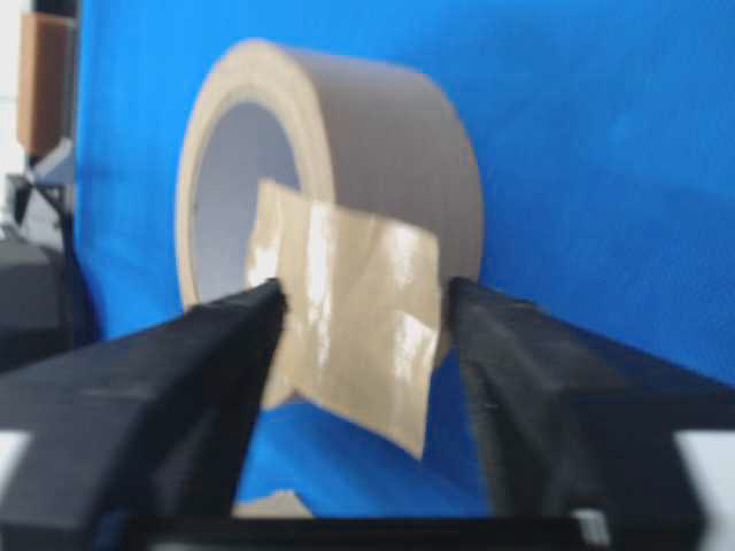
Input: What depth would a depth sensor at the camera report for the point at x=431, y=269?
Output: 6.1 inches
Input: Depth estimate for the point at x=667, y=40, please.
Output: 6.1 inches
Input: Need to know how much deeper the point at x=454, y=420 is than the point at x=581, y=23.
Output: 1.4 inches
Input: I'm trying to tell which is farther from the camera, the point at x=555, y=20 or the point at x=442, y=463.
Output: the point at x=442, y=463
Input: How far back from the lens is the point at x=463, y=168?
Output: 7.8 inches
